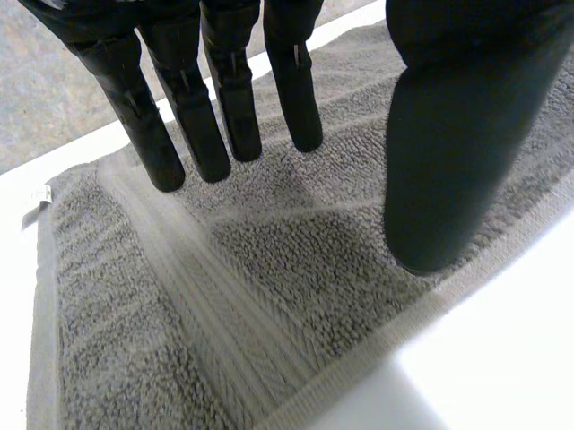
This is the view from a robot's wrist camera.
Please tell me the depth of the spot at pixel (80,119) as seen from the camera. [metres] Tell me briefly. Roughly 0.580 meters.
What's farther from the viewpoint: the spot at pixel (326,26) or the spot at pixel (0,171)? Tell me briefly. It would be the spot at pixel (326,26).
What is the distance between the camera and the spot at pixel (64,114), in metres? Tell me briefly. It's 0.567 meters away.
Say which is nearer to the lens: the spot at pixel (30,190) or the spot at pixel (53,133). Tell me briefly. Pretty sure it's the spot at pixel (30,190).
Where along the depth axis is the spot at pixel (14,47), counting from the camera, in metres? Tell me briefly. 0.507 meters or so.
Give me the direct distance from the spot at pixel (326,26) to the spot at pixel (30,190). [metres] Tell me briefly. That's roughly 0.578 meters.
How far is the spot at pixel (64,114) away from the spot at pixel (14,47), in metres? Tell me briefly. They're about 0.105 meters apart.
